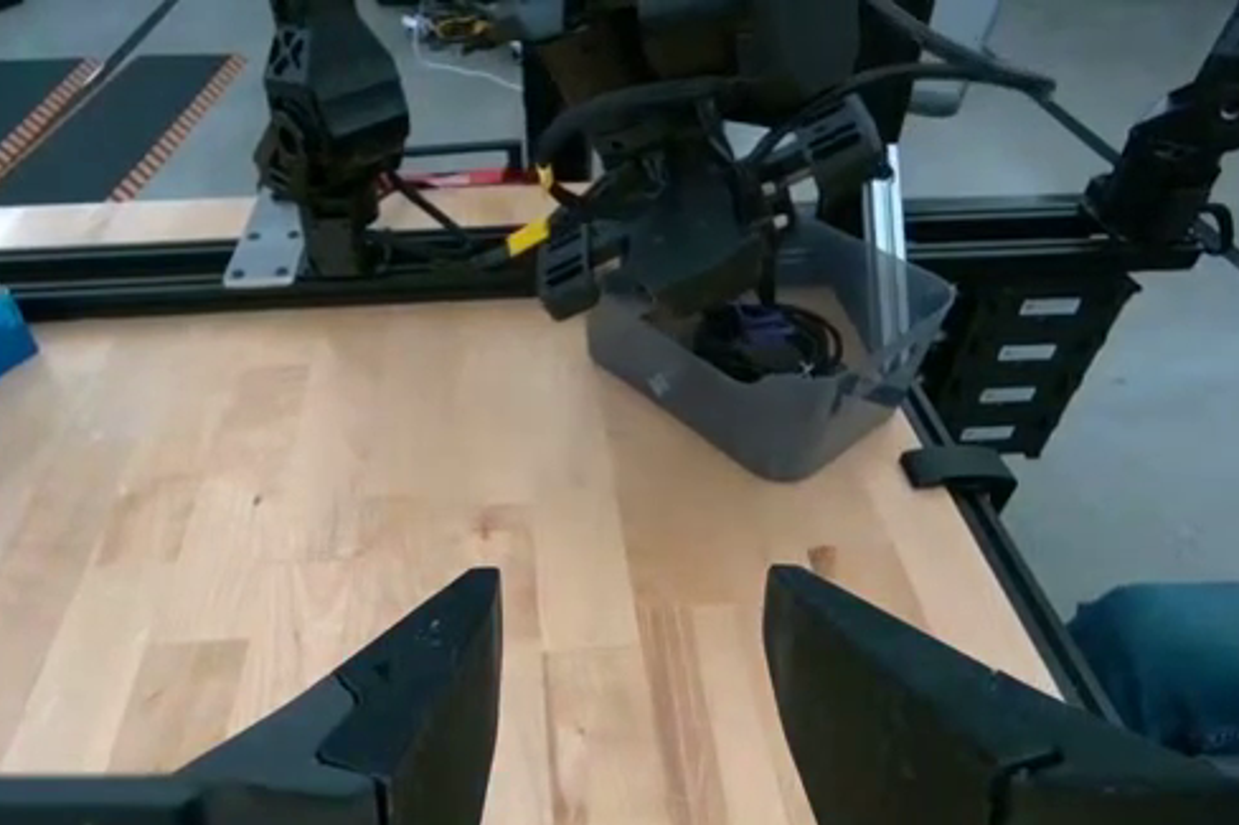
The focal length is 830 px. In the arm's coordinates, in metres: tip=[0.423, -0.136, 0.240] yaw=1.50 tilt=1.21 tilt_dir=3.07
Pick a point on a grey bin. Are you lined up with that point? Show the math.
Grey bin: pixel (757, 417)
Going straight down, the gripper lands: below the picture
Gap right in the picture ≈ 0.096 m
Gap up in the picture ≈ 0.281 m
Picture right, in the arm's axes = (cos(yaw), sin(yaw)) = (cos(1.50), sin(1.50)) = (0.071, 0.997)
Picture up, in the arm's axes = (-sin(yaw), cos(yaw)) = (-0.997, 0.071)
Move = gap right × picture right + gap up × picture up = 0.096 × (0.071, 0.997) + 0.281 × (-0.997, 0.071) = (-0.273, 0.116) m
Target = tip + move = (0.423, -0.136) + (-0.273, 0.116) = (0.150, -0.020) m
Length of the move = √((-0.273)² + 0.116²) = 0.297 m
Lined up (within 0.02 m)? 0.297 ≥ 0.02, so no
